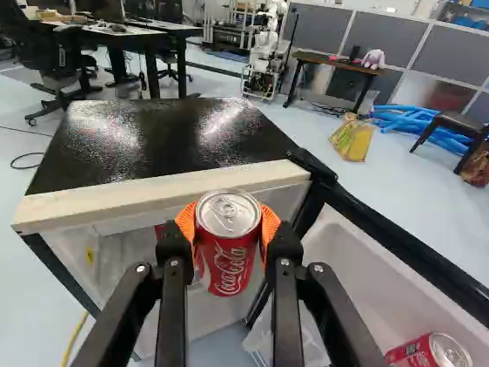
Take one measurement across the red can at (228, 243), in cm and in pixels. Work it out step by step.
Actual span ≈ 9.0 cm
Endpoints: (228, 190), (228, 295)
Apparent span = 295 − 190 = 105 px
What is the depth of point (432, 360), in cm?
23.8
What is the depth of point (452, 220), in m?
1.531
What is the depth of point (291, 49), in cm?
290.9
